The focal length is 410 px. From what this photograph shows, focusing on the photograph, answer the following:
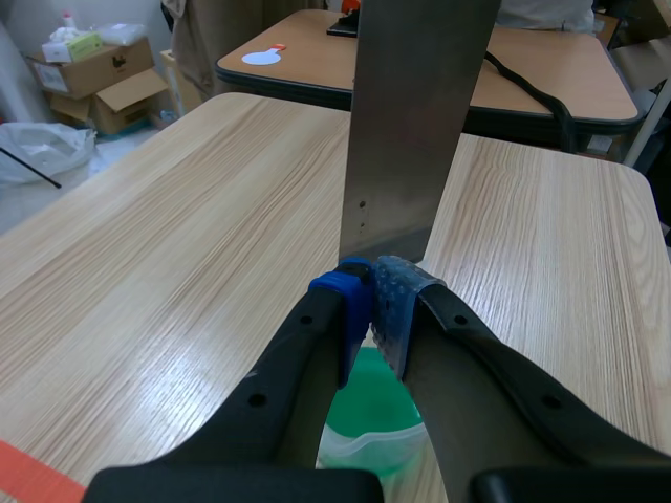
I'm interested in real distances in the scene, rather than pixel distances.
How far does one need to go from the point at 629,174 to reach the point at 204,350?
512 mm

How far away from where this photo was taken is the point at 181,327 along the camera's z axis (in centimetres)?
31.9

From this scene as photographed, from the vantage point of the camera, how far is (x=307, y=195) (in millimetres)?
449

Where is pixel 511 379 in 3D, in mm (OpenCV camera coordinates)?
(30, 21, 72)

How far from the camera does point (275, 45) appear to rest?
2.570 ft

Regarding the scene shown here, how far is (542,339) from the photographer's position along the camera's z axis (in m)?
0.316

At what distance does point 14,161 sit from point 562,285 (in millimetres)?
2037

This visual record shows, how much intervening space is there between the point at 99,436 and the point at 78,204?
27.3 centimetres

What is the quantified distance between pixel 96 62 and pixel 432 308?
227.2cm

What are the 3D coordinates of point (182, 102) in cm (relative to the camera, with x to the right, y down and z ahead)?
(-69.5, -70.1, 182.2)

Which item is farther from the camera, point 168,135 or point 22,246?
point 168,135

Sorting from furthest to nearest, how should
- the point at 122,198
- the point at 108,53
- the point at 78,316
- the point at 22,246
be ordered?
1. the point at 108,53
2. the point at 122,198
3. the point at 22,246
4. the point at 78,316

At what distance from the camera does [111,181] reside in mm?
464

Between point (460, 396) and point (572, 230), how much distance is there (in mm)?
393

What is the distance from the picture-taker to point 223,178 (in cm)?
47.1

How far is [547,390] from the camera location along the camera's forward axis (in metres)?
0.069

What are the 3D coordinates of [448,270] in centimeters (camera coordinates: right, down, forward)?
(9.7, 1.0, 36.7)

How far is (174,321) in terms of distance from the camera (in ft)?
1.059

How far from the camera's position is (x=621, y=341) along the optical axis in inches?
12.43

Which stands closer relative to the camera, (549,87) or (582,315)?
(582,315)

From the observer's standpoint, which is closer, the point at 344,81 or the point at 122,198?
the point at 122,198

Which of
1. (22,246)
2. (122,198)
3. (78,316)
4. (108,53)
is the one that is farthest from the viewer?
(108,53)

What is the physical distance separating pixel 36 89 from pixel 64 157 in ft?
1.501
